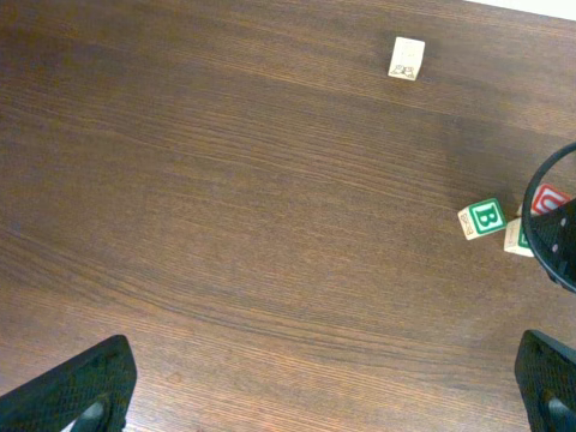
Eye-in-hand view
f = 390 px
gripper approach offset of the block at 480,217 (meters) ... 0.26
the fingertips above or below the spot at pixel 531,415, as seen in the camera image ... above
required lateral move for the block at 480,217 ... right
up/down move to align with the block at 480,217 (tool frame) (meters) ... 0.09 down
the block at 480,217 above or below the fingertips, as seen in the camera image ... above
